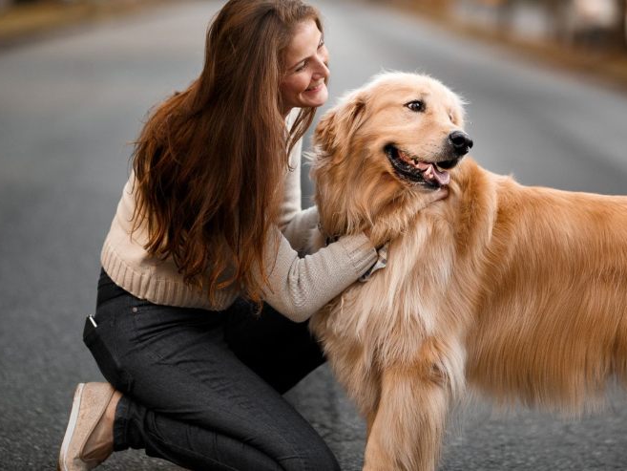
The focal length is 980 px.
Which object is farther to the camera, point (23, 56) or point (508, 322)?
point (23, 56)

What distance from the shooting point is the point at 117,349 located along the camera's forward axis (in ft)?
10.6

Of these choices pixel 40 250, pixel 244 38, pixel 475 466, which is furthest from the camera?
pixel 40 250

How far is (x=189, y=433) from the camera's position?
123 inches

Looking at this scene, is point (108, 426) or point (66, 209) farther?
point (66, 209)

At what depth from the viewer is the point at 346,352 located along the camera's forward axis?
10.7 feet

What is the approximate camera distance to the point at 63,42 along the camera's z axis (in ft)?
73.2

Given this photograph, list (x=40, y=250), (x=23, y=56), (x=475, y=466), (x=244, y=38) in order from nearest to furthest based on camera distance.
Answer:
(x=244, y=38) < (x=475, y=466) < (x=40, y=250) < (x=23, y=56)

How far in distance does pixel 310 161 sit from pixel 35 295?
2.57 m

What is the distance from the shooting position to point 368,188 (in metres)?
3.24

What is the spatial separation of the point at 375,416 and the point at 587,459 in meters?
0.95

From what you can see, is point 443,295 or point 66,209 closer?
point 443,295

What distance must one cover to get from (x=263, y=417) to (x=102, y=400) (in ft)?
1.81

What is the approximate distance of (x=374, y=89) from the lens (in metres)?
3.27

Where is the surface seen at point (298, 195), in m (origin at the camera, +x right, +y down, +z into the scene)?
(-0.06, -0.15, 3.76)

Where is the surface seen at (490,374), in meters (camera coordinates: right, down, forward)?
(0.61, 0.48, 3.35)

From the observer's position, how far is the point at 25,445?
362 cm

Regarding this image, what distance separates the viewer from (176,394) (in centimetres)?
313

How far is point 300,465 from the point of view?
119 inches

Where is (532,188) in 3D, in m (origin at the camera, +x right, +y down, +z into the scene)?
(0.75, -0.16, 3.33)

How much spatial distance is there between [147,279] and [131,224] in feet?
0.69

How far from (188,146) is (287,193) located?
24.7 inches

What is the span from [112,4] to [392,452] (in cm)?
3950
